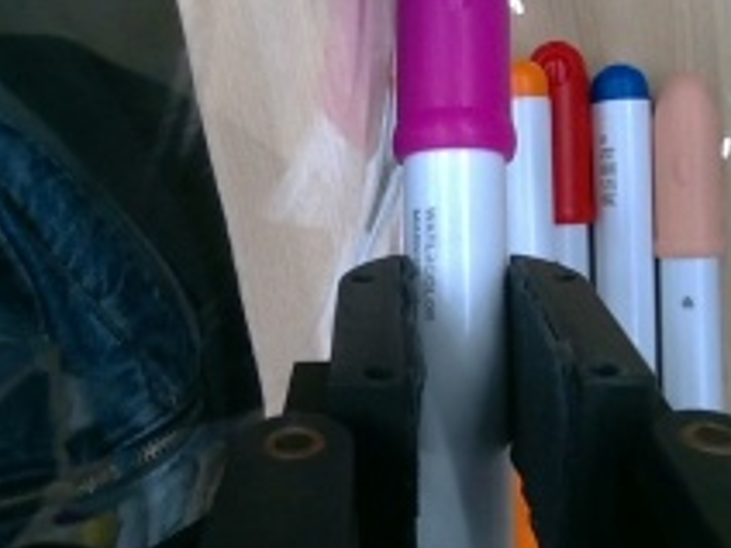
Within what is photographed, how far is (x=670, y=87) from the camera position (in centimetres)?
18.5

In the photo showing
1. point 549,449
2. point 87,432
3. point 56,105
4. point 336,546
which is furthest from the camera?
point 56,105

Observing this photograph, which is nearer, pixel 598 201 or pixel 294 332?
pixel 598 201

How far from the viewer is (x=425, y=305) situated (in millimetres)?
105

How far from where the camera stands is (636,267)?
0.187m

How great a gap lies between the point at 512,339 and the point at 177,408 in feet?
0.637

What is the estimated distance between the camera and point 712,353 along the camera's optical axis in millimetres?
187

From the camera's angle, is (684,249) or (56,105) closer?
(684,249)

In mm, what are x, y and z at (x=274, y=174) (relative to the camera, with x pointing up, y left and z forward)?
(29, 26, 218)

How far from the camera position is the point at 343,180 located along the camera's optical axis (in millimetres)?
215

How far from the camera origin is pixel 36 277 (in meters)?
0.272

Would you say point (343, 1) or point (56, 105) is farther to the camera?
point (56, 105)

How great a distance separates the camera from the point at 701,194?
0.184 metres

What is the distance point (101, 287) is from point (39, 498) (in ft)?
0.260

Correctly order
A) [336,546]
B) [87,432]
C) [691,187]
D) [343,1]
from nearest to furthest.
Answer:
[336,546], [691,187], [343,1], [87,432]

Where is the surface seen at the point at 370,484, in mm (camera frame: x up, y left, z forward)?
(-21, -1, 77)

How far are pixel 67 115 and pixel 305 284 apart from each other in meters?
0.137

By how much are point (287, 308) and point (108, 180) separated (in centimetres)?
11.3

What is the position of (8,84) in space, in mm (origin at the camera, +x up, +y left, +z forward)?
(74, 138, 293)

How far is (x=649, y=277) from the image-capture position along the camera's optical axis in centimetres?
18.8

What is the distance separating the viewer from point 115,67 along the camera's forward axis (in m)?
0.285

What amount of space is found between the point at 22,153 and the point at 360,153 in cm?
14.9
